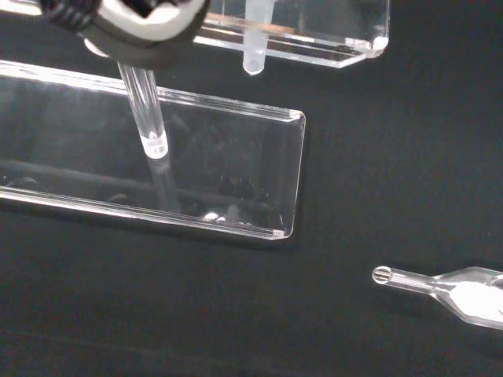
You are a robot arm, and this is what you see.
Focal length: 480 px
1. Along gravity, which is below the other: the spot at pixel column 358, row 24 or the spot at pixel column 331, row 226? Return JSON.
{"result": "spot at pixel column 331, row 226"}
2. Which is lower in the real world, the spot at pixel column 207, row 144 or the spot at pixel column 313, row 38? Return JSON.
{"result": "spot at pixel column 207, row 144"}
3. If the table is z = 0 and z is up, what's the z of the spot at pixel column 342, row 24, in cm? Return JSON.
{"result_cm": 18.4}
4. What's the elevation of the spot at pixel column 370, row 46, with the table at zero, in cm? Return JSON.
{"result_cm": 18.4}
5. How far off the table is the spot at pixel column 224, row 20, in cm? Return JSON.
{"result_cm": 18.2}
